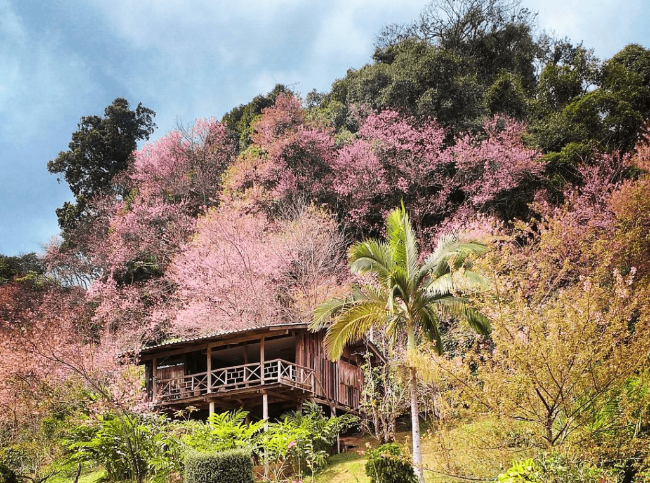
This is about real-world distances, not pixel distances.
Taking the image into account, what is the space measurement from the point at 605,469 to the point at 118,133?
38.7 metres

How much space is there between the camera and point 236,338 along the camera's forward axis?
17953 millimetres

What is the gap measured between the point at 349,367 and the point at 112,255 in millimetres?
15939

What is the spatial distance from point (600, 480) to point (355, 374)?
46.2ft

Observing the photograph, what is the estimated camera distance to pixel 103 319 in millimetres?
27828

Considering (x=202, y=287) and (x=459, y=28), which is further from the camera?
(x=459, y=28)

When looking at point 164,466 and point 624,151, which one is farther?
point 624,151

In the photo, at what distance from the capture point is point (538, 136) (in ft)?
83.2

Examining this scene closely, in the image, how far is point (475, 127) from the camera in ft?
89.6

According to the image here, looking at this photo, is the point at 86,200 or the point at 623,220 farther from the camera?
the point at 86,200

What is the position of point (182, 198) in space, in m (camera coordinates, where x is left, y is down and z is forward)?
(7.83, -2.35, 31.48)

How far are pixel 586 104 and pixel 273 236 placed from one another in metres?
14.3

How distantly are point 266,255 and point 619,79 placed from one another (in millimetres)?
16664

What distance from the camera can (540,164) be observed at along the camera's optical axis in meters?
24.0

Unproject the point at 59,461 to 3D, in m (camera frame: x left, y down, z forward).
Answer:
(6.15, 5.09, 13.26)

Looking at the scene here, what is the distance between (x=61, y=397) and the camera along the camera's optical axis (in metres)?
16.8

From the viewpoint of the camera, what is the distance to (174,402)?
59.2 ft

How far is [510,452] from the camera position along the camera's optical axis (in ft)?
24.6

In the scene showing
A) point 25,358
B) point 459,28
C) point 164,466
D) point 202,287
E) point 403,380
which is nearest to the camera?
point 164,466

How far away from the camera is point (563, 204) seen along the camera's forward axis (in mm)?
22406

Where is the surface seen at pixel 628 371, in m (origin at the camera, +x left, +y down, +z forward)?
(-3.70, 1.58, 6.98)

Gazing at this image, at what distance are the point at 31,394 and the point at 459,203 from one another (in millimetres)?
18242

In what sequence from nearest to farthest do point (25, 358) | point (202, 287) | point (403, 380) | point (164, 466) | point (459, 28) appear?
1. point (164, 466)
2. point (403, 380)
3. point (25, 358)
4. point (202, 287)
5. point (459, 28)
